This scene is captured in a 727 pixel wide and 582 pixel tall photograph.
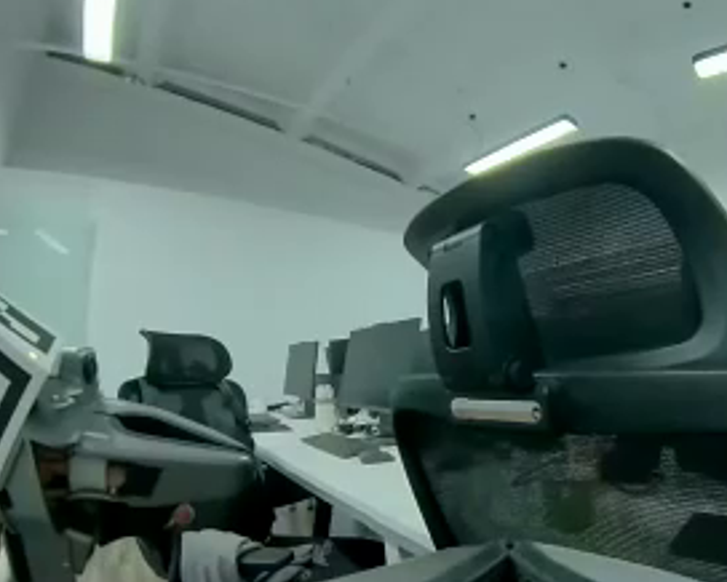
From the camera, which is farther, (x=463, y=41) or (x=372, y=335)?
(x=463, y=41)

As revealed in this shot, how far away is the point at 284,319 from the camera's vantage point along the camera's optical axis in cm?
337.1

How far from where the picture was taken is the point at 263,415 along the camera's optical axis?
2.310m

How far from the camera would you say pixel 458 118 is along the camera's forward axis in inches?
135.43

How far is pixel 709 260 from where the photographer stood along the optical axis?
19.2 cm

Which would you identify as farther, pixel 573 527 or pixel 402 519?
pixel 402 519

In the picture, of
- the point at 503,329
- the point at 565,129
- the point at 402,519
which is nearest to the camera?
the point at 503,329

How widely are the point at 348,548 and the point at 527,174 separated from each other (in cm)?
122.5

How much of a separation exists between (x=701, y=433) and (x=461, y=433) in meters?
0.238

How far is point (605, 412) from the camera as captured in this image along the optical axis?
0.699 feet

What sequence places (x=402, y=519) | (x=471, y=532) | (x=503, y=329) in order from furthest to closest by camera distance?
(x=402, y=519)
(x=471, y=532)
(x=503, y=329)

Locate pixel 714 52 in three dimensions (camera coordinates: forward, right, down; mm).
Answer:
(1551, 1782, -1454)

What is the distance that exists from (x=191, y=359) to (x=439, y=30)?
256.5cm

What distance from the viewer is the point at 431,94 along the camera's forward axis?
322.1 centimetres

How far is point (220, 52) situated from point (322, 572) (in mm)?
3393

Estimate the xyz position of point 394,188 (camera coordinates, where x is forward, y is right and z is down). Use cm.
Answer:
(431.3, 29.2, -107.7)

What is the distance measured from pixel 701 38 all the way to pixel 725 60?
0.599 metres

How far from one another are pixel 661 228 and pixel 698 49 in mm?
3142

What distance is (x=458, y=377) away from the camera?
0.288 meters

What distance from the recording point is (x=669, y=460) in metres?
0.192

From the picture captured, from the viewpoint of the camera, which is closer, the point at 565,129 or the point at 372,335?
the point at 372,335

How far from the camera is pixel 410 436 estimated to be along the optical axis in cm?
45.9

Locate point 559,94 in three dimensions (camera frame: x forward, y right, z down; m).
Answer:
(2.866, 1.447, -1.634)
